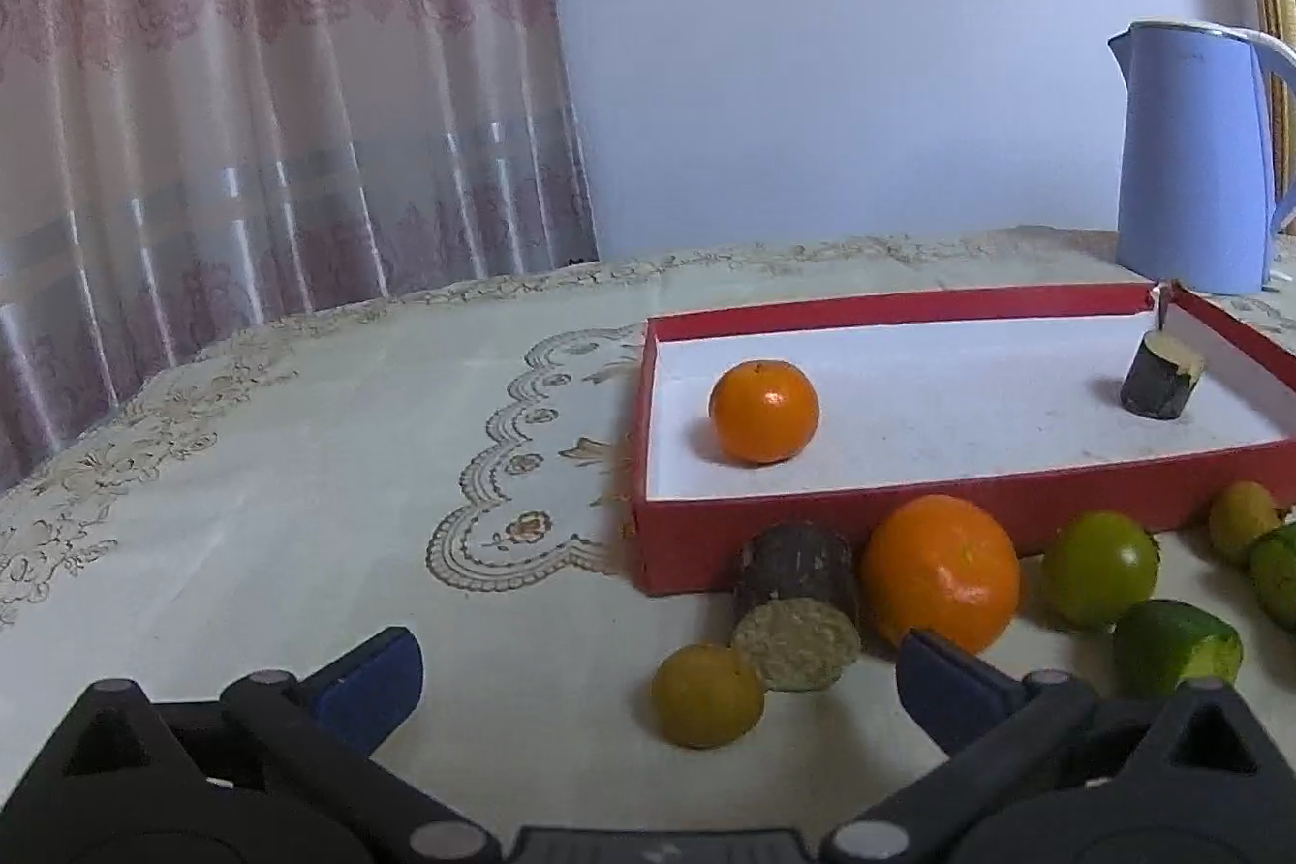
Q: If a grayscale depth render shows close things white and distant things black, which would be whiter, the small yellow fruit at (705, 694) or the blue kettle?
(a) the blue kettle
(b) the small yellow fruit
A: b
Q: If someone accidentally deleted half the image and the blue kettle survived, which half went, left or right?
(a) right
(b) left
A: b
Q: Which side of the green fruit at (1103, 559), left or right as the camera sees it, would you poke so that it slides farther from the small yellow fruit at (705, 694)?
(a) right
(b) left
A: b
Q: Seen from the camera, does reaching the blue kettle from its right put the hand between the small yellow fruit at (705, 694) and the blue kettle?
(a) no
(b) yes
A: a
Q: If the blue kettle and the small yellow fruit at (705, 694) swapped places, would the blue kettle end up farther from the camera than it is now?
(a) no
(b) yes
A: a
